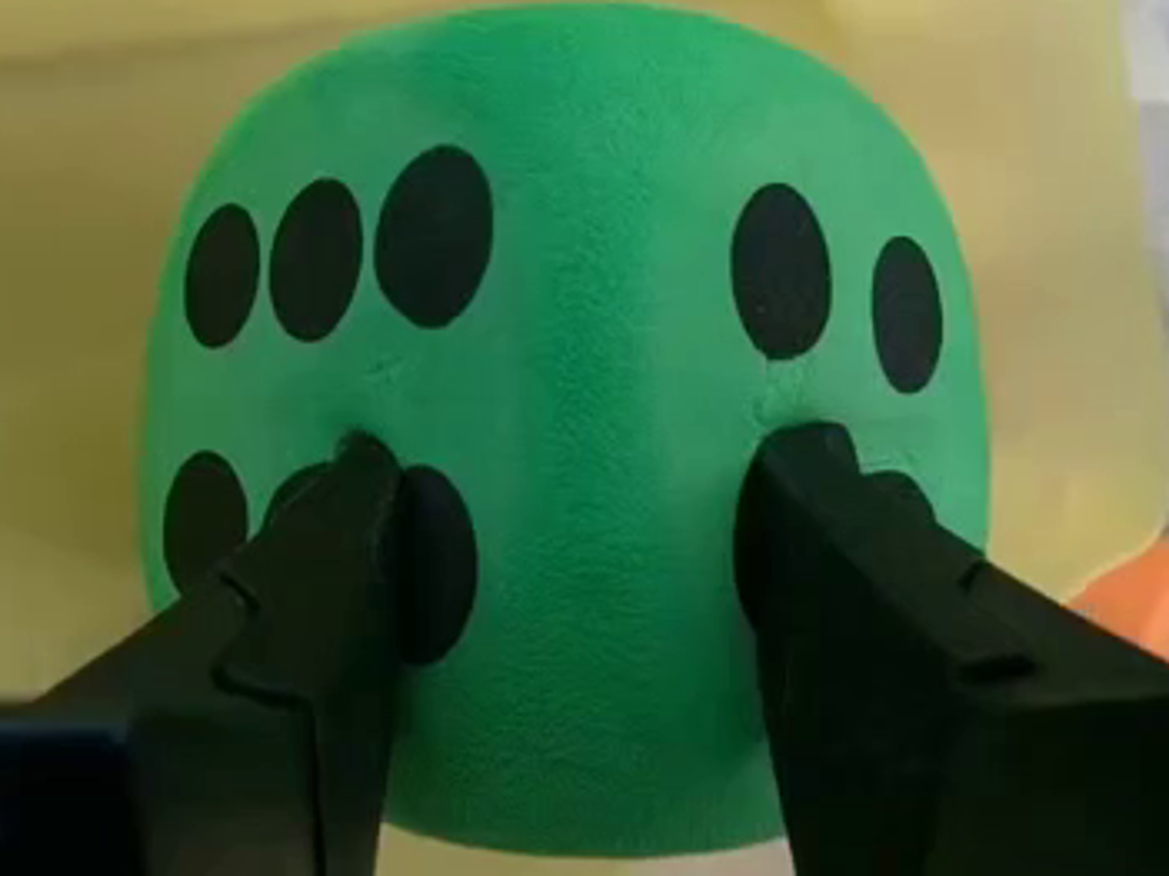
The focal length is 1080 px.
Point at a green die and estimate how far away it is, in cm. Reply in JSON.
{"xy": [567, 241], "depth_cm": 9.3}
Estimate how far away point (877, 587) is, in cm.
7.1
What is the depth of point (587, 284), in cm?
9.3
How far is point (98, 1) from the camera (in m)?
0.179
